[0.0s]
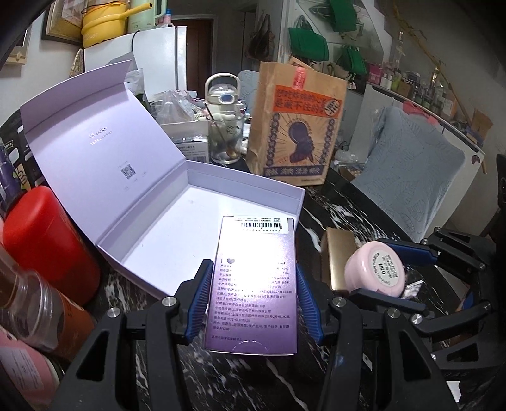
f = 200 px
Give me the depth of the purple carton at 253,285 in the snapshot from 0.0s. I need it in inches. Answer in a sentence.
The range from the camera to the purple carton at 253,285 in the snapshot from 0.0s is 4.1 inches.

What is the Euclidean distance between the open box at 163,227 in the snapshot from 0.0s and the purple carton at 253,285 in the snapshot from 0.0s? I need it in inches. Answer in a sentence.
In the real scene, the open box at 163,227 in the snapshot from 0.0s and the purple carton at 253,285 in the snapshot from 0.0s are separated by 9.1 inches, point to point.

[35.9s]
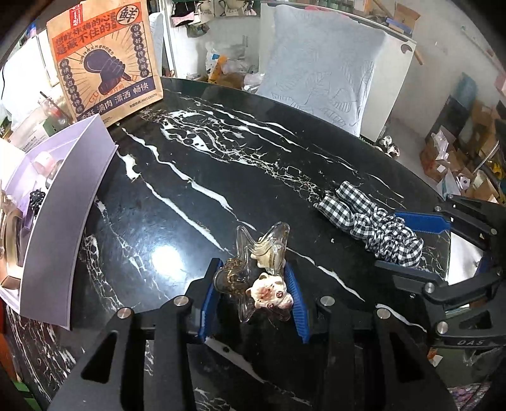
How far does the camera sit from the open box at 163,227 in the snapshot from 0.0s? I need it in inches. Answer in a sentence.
In camera coordinates, the open box at 163,227 in the snapshot from 0.0s has a depth of 11.3 inches.

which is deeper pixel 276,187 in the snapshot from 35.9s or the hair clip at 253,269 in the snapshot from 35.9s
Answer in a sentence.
Of the pair pixel 276,187 in the snapshot from 35.9s and the hair clip at 253,269 in the snapshot from 35.9s, the one farther out is pixel 276,187 in the snapshot from 35.9s.

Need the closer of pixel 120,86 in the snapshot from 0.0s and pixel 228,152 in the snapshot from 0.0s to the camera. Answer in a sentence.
Of pixel 120,86 in the snapshot from 0.0s and pixel 228,152 in the snapshot from 0.0s, the camera is closer to pixel 120,86 in the snapshot from 0.0s.

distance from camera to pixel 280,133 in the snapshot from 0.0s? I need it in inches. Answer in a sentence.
Pixel 280,133 in the snapshot from 0.0s is at a depth of 11.9 inches.

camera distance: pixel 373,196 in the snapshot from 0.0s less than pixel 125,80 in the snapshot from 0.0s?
no

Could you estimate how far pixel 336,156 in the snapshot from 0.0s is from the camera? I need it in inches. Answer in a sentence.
The distance from the camera to pixel 336,156 in the snapshot from 0.0s comes out to 61.2 inches.

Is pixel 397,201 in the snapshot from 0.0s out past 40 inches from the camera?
no

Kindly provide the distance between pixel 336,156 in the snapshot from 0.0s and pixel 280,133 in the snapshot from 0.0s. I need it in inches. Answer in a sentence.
The distance from pixel 336,156 in the snapshot from 0.0s to pixel 280,133 in the snapshot from 0.0s is 58.4 inches.

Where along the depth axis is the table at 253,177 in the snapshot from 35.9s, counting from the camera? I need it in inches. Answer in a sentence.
Measured from the camera, the table at 253,177 in the snapshot from 35.9s is 6.6 inches away.

